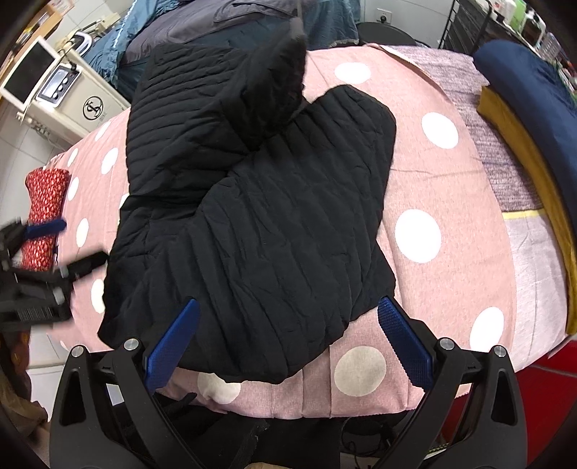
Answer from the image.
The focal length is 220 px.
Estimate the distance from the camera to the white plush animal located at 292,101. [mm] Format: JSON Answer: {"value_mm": null}
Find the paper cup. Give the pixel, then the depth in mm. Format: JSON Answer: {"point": null, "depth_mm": null}
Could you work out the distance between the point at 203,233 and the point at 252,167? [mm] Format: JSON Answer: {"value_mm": 89}
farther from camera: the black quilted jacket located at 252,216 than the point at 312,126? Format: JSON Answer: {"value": false}
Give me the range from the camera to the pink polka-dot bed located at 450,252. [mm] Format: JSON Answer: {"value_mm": 236}
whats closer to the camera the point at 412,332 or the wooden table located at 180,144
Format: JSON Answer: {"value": null}
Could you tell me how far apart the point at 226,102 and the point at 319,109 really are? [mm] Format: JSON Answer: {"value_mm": 144}
